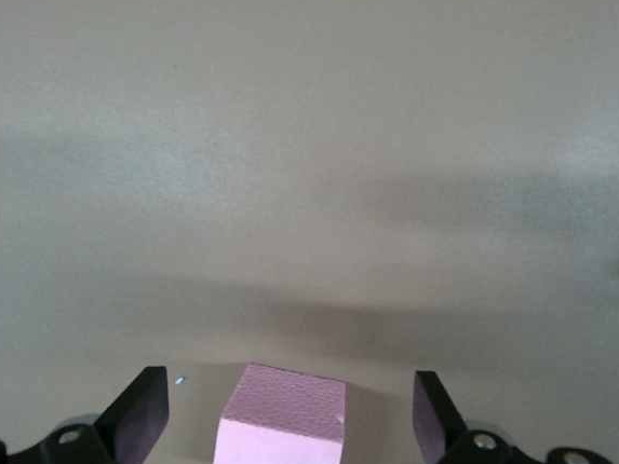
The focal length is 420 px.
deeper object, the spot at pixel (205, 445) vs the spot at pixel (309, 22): spot at pixel (205, 445)
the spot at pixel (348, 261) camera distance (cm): 24.4
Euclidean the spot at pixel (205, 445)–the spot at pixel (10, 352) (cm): 14.1
